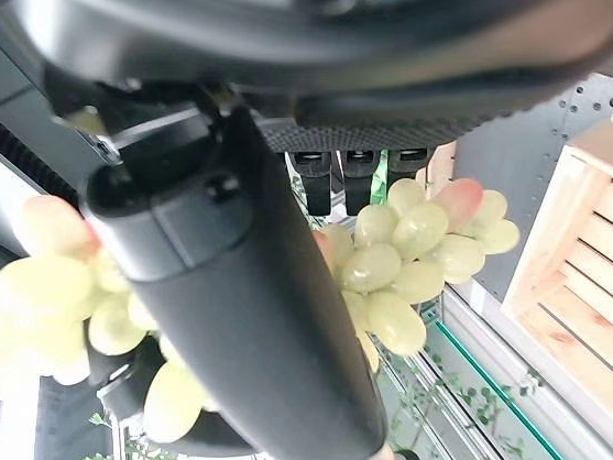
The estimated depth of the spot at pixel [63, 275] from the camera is 11.9 centimetres.
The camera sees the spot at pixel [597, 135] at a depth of 34.4 centimetres.
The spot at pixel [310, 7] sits 4.5 centimetres from the camera.
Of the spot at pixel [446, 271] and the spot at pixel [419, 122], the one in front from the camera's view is the spot at pixel [419, 122].
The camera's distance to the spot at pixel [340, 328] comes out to 7.3 centimetres.
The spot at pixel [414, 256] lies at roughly 12.5 centimetres from the camera.
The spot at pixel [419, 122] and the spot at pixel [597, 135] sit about 40.3 centimetres from each other.
